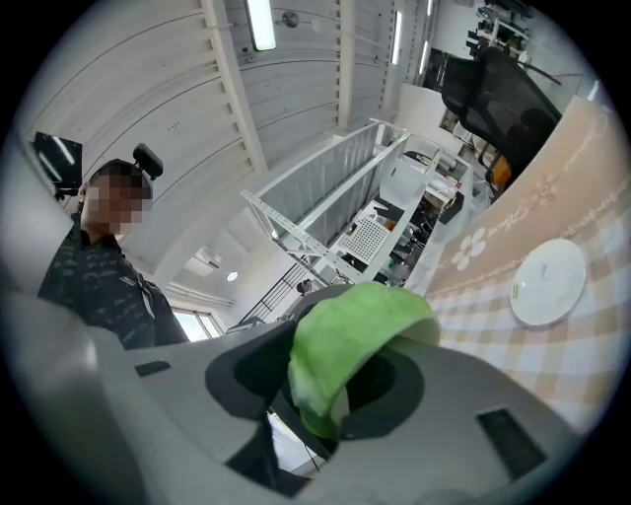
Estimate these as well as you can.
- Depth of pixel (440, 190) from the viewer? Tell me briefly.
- From the viewpoint of this photo, pixel (440, 190) is 1.63 m away.
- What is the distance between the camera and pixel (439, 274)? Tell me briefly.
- The distance between the lens and pixel (439, 274) is 0.52 m.
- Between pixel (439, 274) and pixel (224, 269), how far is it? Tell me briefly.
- The distance of pixel (224, 269) from pixel (439, 274) is about 6.43 m.
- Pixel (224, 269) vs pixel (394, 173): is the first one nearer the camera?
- No.
